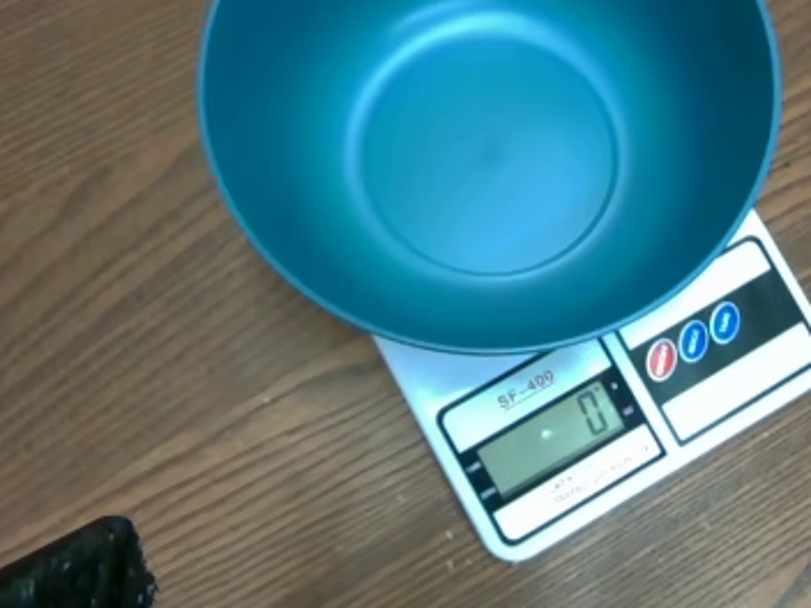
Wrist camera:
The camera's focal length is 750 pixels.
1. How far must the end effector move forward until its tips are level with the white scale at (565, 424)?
I'd say 15.6 centimetres.
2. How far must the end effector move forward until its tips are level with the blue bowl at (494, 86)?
I'd say 22.6 centimetres.
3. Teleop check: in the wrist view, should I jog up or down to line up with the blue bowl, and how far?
Go 1.8 centimetres up.
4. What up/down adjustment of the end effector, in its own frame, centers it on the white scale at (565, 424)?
You'd move 9.1 centimetres down.
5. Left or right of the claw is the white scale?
Looks like right.
